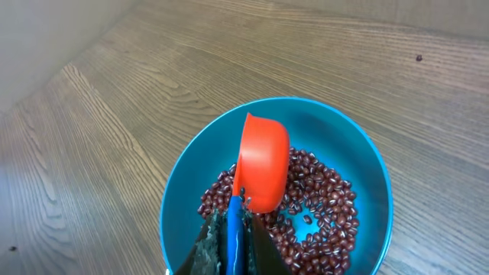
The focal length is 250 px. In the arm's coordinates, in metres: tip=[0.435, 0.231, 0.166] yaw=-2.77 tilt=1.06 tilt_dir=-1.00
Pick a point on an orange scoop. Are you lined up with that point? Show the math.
Orange scoop: pixel (262, 166)
Going straight down, the gripper lands at: (242, 227)
Gap right in the image ≈ 0.002 m
Gap up in the image ≈ 0.039 m
Image right, in the arm's axes = (cos(yaw), sin(yaw)) = (cos(-2.77), sin(-2.77)) = (-0.932, -0.363)
Image up, in the arm's axes = (-sin(yaw), cos(yaw)) = (0.363, -0.932)
Move = gap right × image right + gap up × image up = 0.002 × (-0.932, -0.363) + 0.039 × (0.363, -0.932) = (0.012, -0.037) m
New position = tip + move = (0.435, 0.231) + (0.012, -0.037) = (0.447, 0.194) m
Distance to move = √(0.012² + (-0.037)²) = 0.039 m
Lined up (within 0.02 m)? 0.039 ≥ 0.02, so no
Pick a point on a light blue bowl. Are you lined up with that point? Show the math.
Light blue bowl: pixel (325, 133)
Going straight down, the gripper lands at: (242, 227)
Gap right in the image ≈ 0.041 m
Gap up in the image ≈ 0.100 m
Image right, in the arm's axes = (cos(yaw), sin(yaw)) = (cos(-2.77), sin(-2.77)) = (-0.932, -0.363)
Image up, in the arm's axes = (-sin(yaw), cos(yaw)) = (0.363, -0.932)
Move = gap right × image right + gap up × image up = 0.041 × (-0.932, -0.363) + 0.100 × (0.363, -0.932) = (-0.002, -0.108) m
New position = tip + move = (0.435, 0.231) + (-0.002, -0.108) = (0.433, 0.123) m
Distance to move = √((-0.002)² + (-0.108)²) = 0.108 m
Lined up (within 0.02 m)? 0.108 ≥ 0.02, so no
